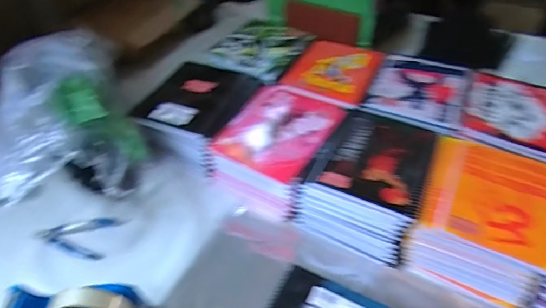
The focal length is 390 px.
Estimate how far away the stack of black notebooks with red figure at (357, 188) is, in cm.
62.3
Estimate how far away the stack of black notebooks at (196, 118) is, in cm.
74.0
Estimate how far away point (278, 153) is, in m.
0.614
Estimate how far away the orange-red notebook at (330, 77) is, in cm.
77.2
